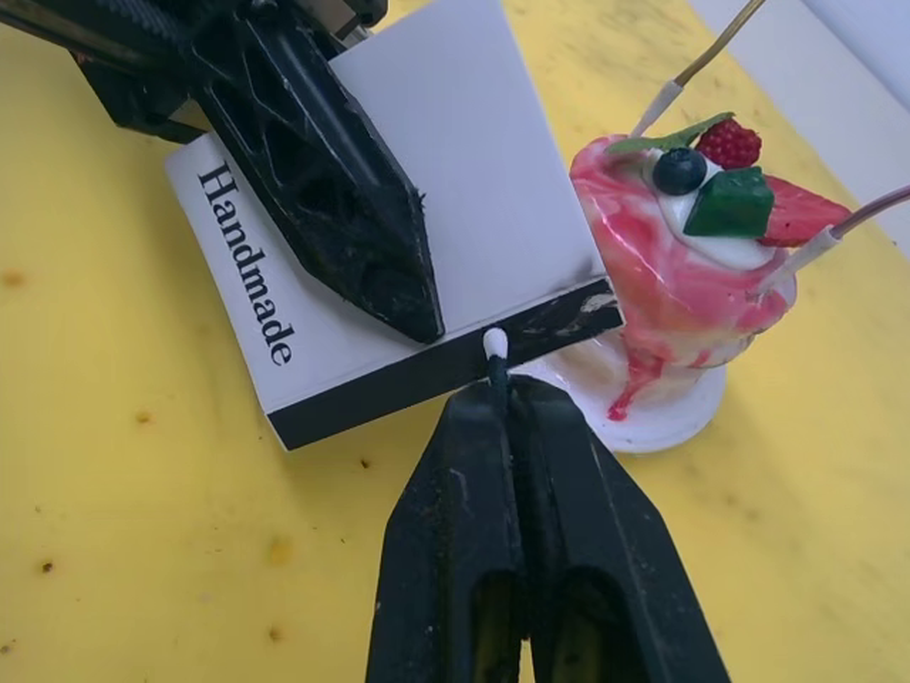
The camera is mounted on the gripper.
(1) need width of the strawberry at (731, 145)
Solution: About 0.7 inches across.
